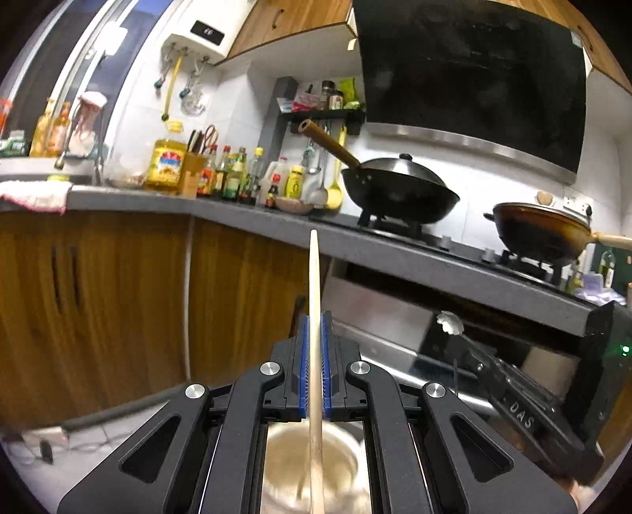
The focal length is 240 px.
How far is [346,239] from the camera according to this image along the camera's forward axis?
15.12 inches

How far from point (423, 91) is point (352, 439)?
966mm

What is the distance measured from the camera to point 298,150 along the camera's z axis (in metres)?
1.11

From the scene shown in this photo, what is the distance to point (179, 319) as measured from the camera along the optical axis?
0.71 metres

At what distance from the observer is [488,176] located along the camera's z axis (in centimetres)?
70.0

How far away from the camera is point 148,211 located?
53.1 cm

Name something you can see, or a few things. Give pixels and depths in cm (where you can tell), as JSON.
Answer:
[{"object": "cream ceramic pot", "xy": [284, 471]}, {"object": "grey kitchen counter", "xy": [245, 218], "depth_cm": 50.2}, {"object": "black wok", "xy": [399, 190], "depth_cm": 53.8}, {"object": "wooden chopstick", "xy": [314, 277], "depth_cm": 14.7}, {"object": "brown pan", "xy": [545, 229]}]

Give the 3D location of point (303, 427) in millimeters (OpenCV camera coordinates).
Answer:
(-10, 133, 162)

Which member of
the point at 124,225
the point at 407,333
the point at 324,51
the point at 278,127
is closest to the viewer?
the point at 407,333

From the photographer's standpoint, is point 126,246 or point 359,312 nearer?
point 359,312

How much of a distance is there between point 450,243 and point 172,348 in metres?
0.89

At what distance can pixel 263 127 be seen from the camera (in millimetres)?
1113

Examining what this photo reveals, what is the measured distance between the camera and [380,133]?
2.915 feet

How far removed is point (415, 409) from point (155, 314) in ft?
2.56

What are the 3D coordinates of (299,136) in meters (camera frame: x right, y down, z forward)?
(-0.084, -0.627, 1.108)

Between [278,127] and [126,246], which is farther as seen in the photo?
[278,127]

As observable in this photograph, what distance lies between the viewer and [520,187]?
0.64 m

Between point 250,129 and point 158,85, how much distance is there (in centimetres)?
55.0
